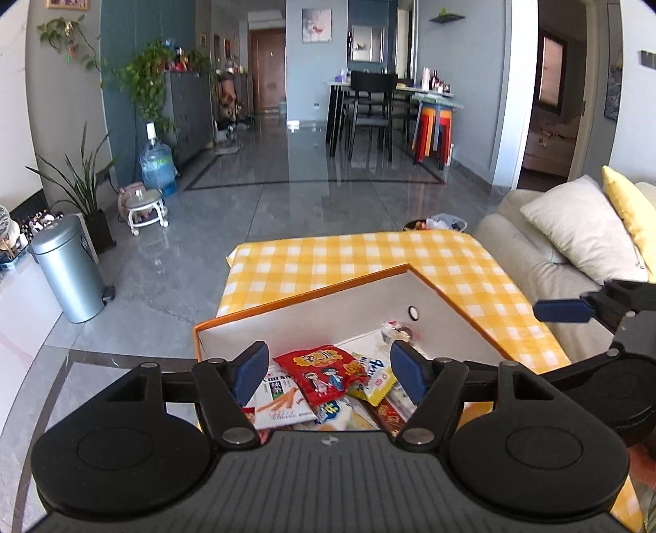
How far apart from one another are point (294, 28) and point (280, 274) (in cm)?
454.0

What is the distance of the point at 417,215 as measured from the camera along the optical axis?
1.767 m

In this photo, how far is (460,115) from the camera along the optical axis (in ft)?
7.804

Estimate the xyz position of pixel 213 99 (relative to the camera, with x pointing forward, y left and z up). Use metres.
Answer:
(3.159, 1.438, 2.187)

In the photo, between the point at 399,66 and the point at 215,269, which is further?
the point at 399,66

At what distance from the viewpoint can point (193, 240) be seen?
4.855ft

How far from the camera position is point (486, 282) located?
559 millimetres

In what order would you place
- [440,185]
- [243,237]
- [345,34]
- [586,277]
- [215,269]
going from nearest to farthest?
[586,277] < [215,269] < [243,237] < [440,185] < [345,34]

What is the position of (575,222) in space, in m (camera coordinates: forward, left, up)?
(0.588, -0.631, 0.135)

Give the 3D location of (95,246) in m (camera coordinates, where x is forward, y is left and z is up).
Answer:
(1.336, 1.296, 0.161)

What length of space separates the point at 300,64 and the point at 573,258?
4.476 meters

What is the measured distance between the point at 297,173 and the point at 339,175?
34.3cm

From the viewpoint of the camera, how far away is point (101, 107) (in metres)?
1.401

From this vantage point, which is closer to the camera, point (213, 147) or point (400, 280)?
point (400, 280)

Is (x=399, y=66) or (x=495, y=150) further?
(x=399, y=66)

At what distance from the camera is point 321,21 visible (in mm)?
3285

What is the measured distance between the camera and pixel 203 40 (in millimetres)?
2945

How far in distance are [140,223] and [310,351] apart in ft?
5.454

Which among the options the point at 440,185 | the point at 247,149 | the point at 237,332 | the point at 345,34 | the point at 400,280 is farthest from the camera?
the point at 345,34

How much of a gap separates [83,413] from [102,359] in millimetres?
1093

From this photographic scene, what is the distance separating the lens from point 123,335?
924mm

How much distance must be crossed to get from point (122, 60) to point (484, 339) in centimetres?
262.0

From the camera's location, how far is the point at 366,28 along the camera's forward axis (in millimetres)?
3554
